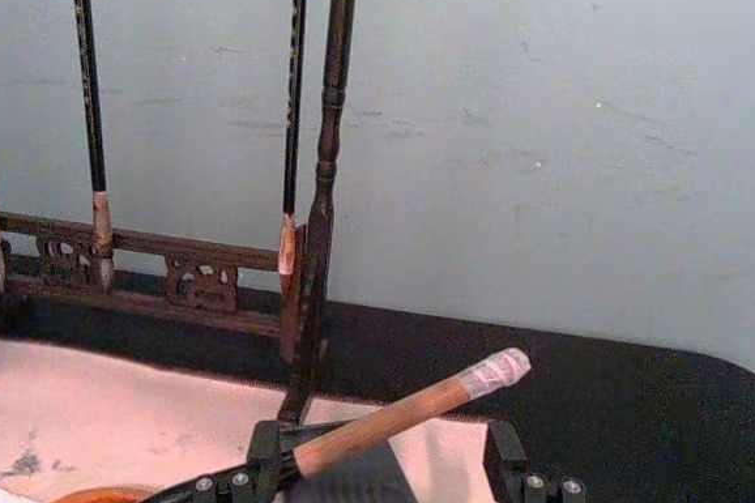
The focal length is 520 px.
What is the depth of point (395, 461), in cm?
24.8
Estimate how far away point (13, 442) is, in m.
0.301
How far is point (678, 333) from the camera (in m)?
0.478
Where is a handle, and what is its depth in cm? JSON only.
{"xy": [503, 369], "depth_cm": 23.3}
